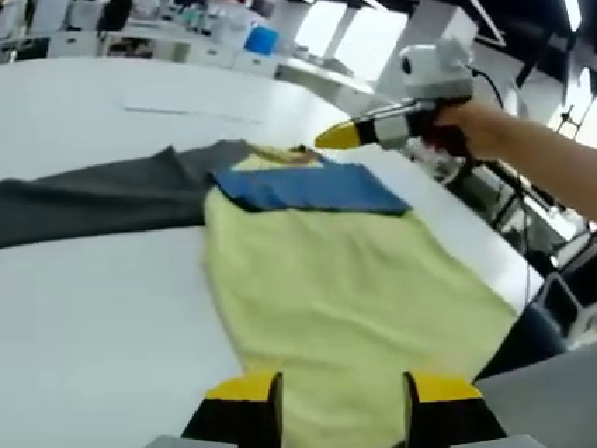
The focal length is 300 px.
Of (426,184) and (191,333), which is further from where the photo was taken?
(426,184)

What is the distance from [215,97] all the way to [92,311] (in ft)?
1.977

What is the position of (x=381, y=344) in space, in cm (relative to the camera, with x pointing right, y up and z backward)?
(6.5, -9.7, -22.0)

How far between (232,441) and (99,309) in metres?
0.152

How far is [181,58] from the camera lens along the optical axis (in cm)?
206.4

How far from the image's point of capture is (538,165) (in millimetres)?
222

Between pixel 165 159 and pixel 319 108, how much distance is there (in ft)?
2.316

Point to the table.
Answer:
(47,339)

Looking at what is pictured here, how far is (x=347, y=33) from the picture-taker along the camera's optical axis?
193.76 inches

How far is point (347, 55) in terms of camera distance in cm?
491.7

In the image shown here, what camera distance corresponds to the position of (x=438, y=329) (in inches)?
10.09

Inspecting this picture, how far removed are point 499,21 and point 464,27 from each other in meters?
0.551

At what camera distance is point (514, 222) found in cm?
194.7

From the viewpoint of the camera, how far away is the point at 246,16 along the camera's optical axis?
6.781 feet

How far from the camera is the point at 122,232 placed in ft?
0.742

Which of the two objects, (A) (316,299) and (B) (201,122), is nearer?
(A) (316,299)

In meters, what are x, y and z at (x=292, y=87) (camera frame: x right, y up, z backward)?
(-0.037, 0.553, -1.125)
